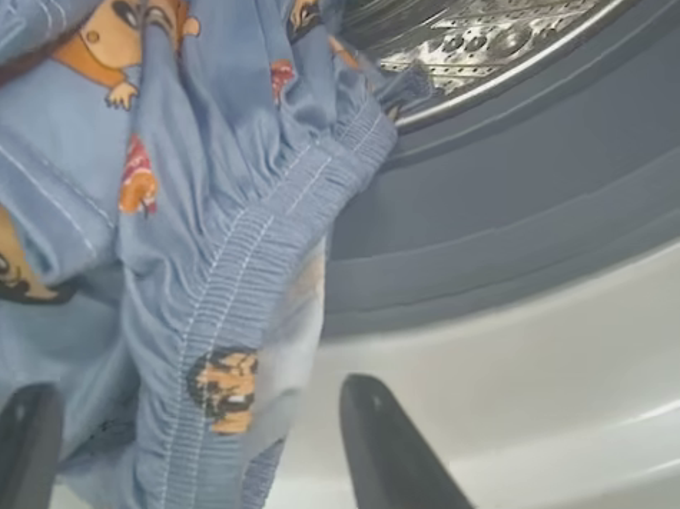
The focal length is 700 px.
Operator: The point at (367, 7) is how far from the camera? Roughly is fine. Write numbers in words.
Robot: Forty-five centimetres
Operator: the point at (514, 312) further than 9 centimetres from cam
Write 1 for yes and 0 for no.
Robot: 1
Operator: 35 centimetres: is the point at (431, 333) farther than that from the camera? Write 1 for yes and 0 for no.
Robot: 0
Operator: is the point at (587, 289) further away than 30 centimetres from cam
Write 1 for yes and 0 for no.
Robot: 0
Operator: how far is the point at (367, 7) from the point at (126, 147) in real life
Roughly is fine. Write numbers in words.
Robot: Thirty-four centimetres
